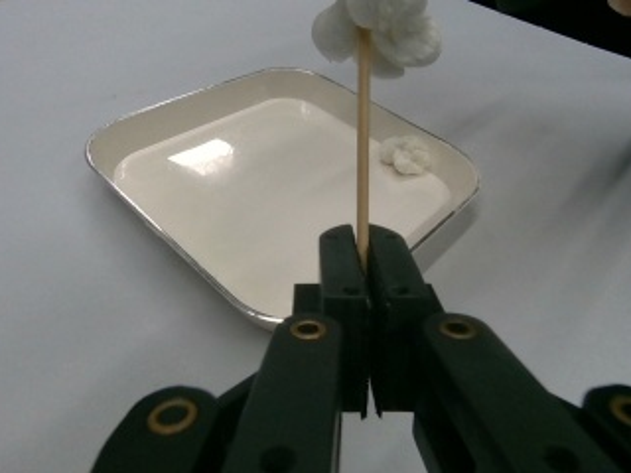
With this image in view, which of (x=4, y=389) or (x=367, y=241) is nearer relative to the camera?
(x=367, y=241)

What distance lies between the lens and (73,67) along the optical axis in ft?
0.90

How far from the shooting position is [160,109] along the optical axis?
220 mm

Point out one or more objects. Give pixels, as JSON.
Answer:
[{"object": "thin wooden skewer", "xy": [363, 138]}, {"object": "tray", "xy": [105, 164]}]

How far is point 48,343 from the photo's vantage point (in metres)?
0.14

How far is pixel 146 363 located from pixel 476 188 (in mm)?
161

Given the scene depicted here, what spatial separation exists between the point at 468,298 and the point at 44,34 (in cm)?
33.3

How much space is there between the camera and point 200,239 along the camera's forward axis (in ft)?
0.60

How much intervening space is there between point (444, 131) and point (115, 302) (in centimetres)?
21.9

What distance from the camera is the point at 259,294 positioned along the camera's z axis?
0.544ft

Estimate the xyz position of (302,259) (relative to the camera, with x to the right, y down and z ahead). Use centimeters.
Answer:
(-0.5, 1.0, 18.2)

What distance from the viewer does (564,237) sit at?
217mm

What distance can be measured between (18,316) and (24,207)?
59mm

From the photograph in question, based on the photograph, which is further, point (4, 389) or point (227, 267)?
point (227, 267)

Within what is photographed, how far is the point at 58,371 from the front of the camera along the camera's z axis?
0.14 m

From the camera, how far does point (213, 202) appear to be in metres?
0.20

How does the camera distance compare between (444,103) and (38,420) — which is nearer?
(38,420)

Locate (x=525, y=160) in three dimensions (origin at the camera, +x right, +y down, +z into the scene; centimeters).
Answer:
(13.0, -4.7, 26.5)
